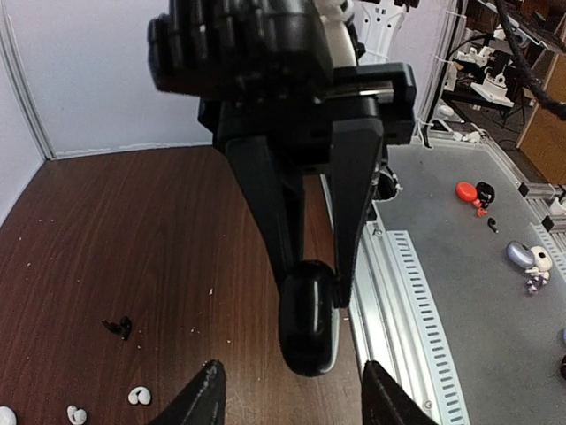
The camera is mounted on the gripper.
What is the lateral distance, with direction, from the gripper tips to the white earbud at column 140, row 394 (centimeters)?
Left by 17.7 cm.
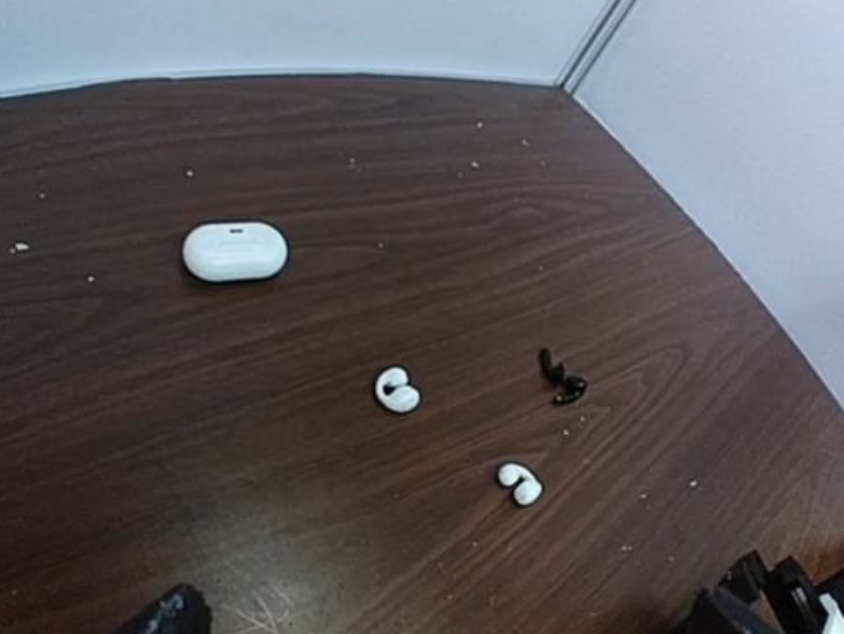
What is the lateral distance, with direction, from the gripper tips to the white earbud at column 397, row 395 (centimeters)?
Left by 3.1 cm.
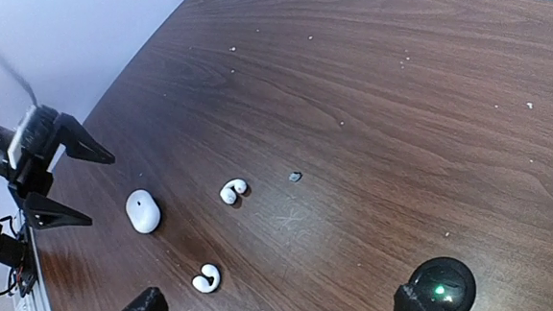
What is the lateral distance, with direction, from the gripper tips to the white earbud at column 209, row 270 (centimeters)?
Left by 6.4 cm.
